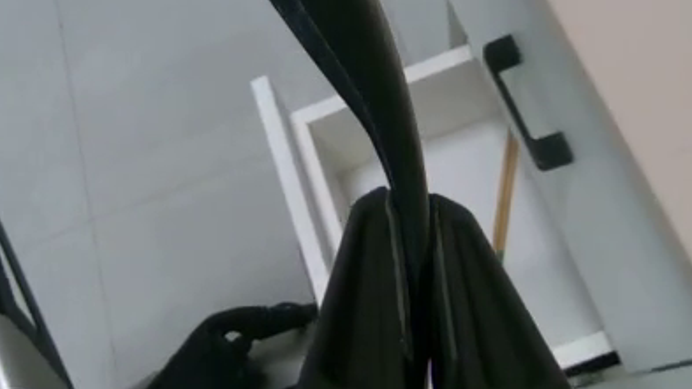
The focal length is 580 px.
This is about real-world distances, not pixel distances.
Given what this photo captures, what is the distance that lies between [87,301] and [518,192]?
89.8 cm

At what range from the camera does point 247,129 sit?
116.7 cm

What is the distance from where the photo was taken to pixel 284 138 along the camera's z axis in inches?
21.78

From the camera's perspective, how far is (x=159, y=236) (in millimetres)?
1150

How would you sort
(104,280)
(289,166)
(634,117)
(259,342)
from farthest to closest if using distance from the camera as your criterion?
1. (104,280)
2. (259,342)
3. (289,166)
4. (634,117)

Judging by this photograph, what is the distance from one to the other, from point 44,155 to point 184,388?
77.2 cm

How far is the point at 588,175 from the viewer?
1.113ft

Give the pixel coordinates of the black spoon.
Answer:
[331, 18]

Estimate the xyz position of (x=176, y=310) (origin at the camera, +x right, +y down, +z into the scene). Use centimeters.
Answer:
(-32.0, 22.2, 108.9)

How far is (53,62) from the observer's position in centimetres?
138.1

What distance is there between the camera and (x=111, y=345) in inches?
43.56

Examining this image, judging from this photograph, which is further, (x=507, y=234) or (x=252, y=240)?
(x=252, y=240)

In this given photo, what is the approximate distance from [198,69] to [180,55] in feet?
0.205

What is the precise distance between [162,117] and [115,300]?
39.1cm

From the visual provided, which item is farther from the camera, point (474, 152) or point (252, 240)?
point (252, 240)

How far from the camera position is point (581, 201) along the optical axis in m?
0.378

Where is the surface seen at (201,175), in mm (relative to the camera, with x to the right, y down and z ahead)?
(-288, -37, 1165)

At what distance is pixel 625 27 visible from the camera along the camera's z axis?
0.279m
